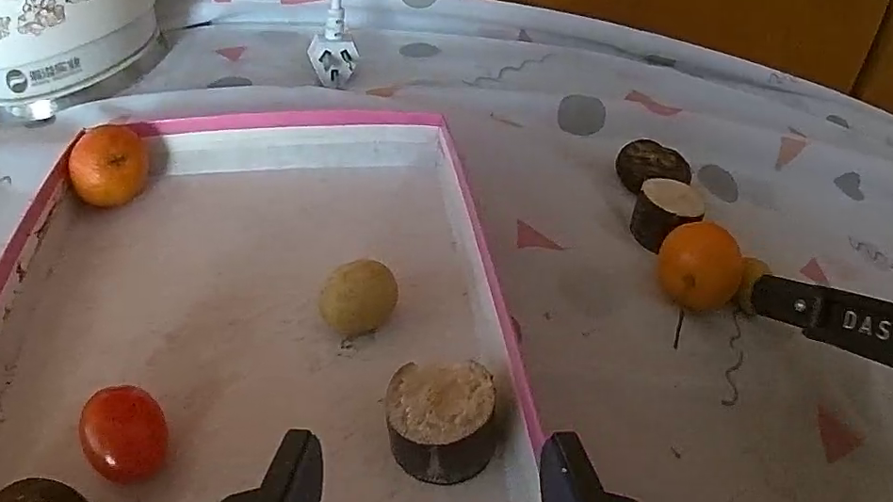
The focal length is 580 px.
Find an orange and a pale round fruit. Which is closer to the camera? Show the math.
Orange: pixel (105, 163), depth ≈ 22.8 cm
Pale round fruit: pixel (357, 299), depth ≈ 19.9 cm
Depths: 19.9 < 22.8
Closer: pale round fruit
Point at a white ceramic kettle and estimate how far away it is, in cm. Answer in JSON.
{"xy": [54, 19], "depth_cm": 27.8}
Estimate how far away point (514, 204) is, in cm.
28.1
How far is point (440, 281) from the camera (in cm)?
23.4
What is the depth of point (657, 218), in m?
0.266
